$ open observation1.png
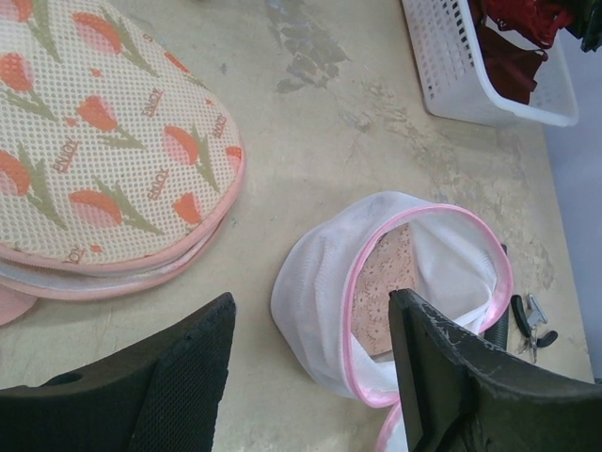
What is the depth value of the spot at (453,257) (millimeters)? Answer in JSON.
{"estimate_mm": 337}

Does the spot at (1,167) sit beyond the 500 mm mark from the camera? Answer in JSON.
{"estimate": false}

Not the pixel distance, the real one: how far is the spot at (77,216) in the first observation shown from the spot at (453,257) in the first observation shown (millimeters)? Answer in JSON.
{"estimate_mm": 277}

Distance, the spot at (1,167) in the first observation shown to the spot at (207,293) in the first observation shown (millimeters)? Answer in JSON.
{"estimate_mm": 143}

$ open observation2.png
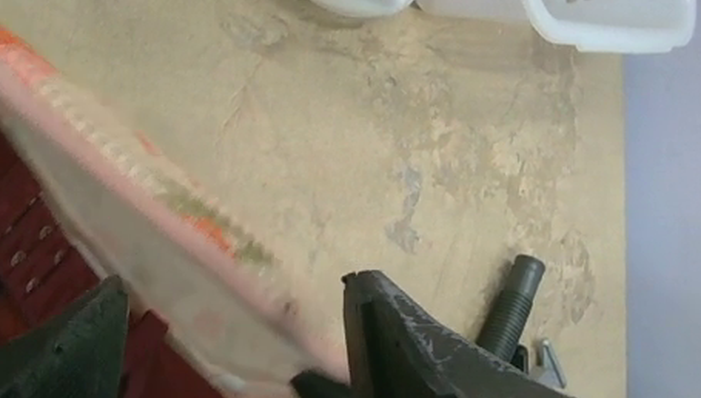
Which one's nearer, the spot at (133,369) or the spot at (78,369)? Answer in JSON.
{"estimate": "spot at (78,369)"}

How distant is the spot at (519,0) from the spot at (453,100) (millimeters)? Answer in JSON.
{"estimate_mm": 130}

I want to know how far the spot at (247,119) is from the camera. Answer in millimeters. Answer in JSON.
{"estimate_mm": 347}

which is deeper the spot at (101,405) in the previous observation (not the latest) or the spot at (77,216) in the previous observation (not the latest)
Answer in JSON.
{"estimate": "spot at (77,216) in the previous observation (not the latest)"}

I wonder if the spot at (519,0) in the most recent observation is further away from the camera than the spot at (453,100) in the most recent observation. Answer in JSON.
{"estimate": false}

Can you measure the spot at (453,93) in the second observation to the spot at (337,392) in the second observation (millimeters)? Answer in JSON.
{"estimate_mm": 314}

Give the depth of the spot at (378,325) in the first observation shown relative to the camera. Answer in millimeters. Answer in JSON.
{"estimate_mm": 346}

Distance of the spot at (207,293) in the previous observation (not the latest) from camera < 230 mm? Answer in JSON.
{"estimate": false}

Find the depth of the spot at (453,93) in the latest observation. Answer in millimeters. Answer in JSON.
{"estimate_mm": 484}

